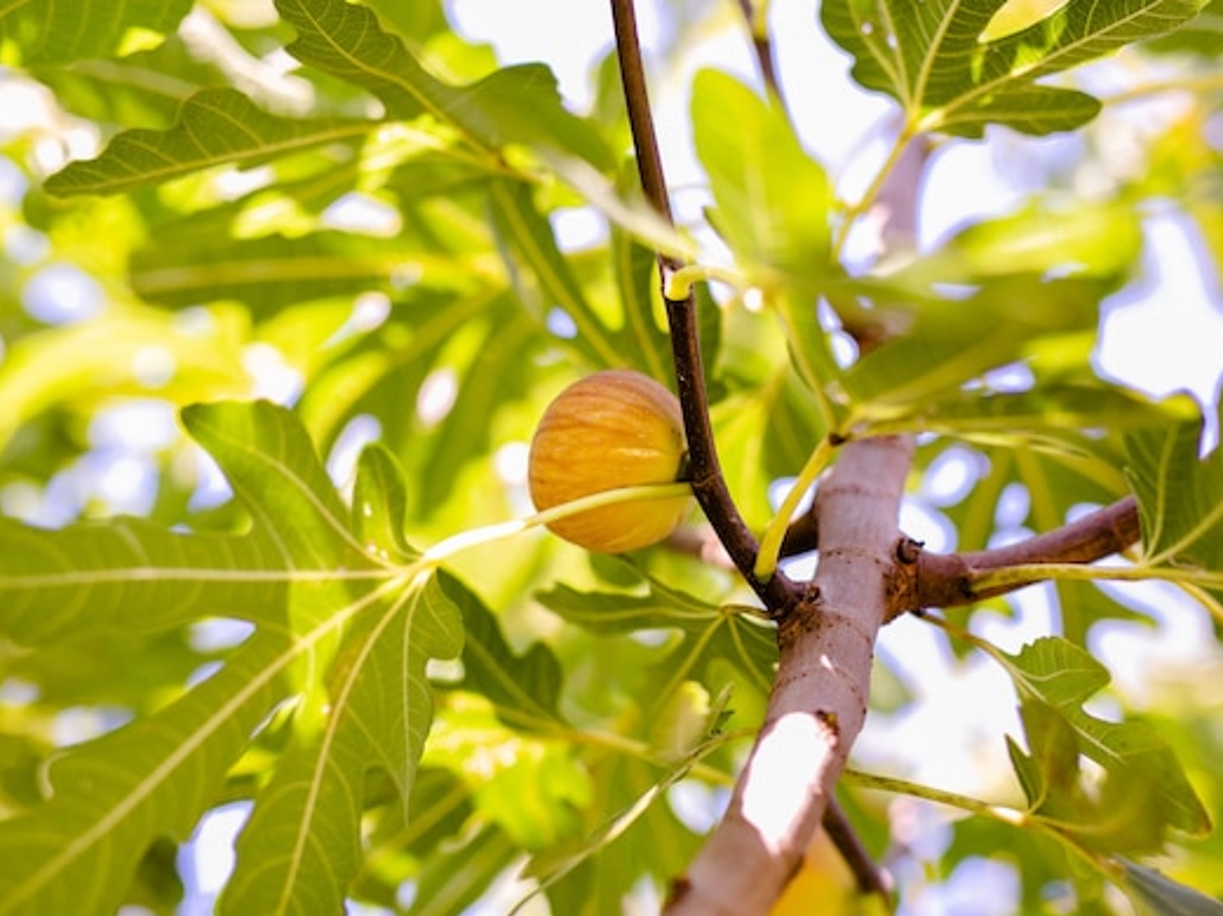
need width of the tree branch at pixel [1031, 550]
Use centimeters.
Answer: 1.0 cm
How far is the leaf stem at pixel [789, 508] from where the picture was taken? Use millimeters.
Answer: 492 mm
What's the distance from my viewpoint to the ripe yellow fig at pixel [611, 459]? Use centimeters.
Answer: 51.8 cm
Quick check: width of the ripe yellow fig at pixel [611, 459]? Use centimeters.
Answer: 4.2 cm
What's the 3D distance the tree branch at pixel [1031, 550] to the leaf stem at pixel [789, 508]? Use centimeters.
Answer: 7.1 cm
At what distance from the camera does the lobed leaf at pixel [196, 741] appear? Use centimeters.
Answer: 54.0 cm
